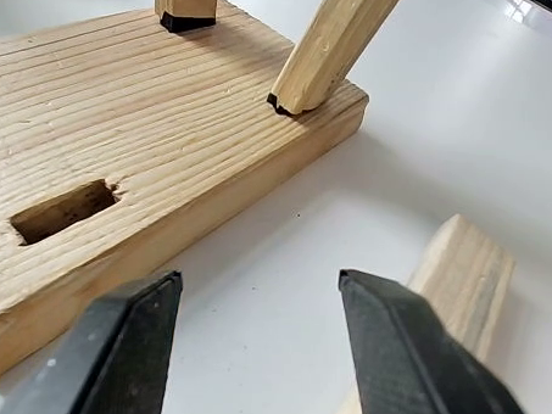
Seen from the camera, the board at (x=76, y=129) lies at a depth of 15 cm.
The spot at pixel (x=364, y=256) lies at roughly 18 cm from the camera.
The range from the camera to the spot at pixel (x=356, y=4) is 16 cm.
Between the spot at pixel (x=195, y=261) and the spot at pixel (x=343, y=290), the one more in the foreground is the spot at pixel (x=343, y=290).
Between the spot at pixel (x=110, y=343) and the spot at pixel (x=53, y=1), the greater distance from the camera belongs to the spot at pixel (x=53, y=1).
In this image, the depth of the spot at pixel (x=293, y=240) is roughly 17 cm.
